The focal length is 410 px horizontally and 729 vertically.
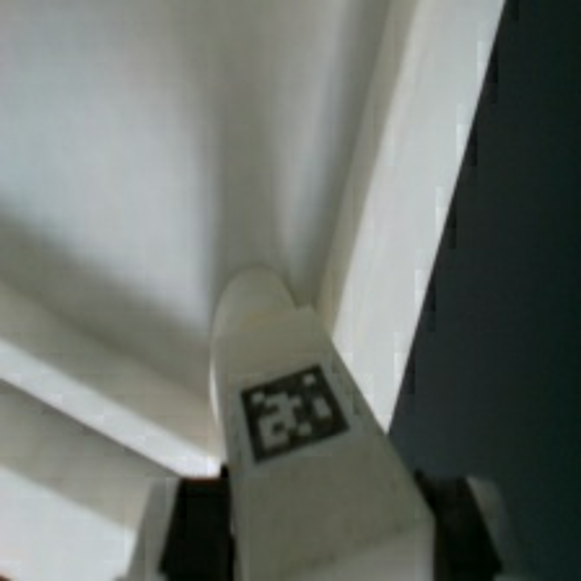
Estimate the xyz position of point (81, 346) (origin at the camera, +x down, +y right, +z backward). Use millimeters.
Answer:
(11, -71, -137)

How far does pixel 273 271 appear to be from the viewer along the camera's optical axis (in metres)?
0.150

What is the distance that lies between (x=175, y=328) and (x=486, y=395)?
0.130m

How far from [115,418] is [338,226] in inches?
3.32

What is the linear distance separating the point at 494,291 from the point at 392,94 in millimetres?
78

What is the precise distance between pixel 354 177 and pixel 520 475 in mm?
114

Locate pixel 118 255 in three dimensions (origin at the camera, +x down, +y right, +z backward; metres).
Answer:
(-0.006, -0.060, -0.140)

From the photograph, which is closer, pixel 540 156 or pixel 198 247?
pixel 198 247

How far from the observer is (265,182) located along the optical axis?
146 millimetres

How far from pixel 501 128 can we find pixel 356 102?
0.201 ft

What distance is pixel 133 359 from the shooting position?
145mm

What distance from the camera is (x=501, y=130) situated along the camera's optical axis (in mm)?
163

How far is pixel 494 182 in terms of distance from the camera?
0.165 meters

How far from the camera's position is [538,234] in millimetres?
172

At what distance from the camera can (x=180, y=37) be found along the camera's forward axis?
0.135 m

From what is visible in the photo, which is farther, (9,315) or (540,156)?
(540,156)

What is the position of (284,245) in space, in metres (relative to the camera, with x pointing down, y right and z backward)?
(-0.008, -0.004, -0.150)

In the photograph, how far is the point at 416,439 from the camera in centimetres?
17.4

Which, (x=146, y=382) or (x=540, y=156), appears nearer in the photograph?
(x=146, y=382)

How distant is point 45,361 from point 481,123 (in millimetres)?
162

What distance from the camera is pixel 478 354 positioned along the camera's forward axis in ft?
0.571
